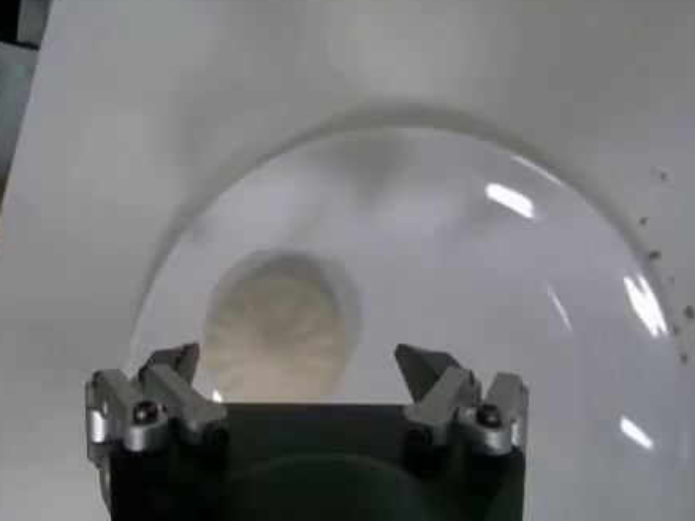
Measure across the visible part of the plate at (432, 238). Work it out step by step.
Physical size ≈ 30.7 cm
Opposite edges: (201, 212), (686, 397)
Apparent size = sqrt((686 - 201)^2 + (397 - 212)^2) = 519 px
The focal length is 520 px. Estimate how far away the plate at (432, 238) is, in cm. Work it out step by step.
Distance from the camera = focal length * physical size / apparent size = 520 * 30.7 / 519 = 30.8 cm
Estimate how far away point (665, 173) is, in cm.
32.4
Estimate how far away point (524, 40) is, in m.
0.330
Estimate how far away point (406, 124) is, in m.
0.328
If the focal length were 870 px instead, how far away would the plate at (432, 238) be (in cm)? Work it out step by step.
Distance from the camera = focal length * physical size / apparent size = 870 * 30.7 / 519 = 51.5 cm
